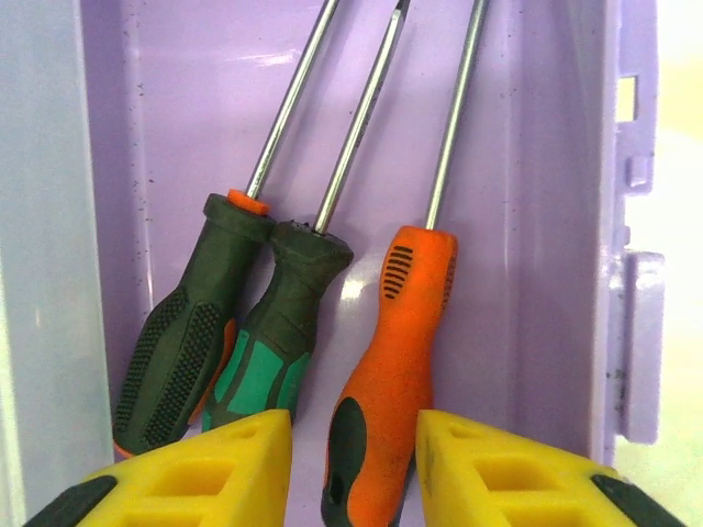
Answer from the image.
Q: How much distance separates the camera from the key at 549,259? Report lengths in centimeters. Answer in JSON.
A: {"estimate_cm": null}
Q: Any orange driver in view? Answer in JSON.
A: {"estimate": true}
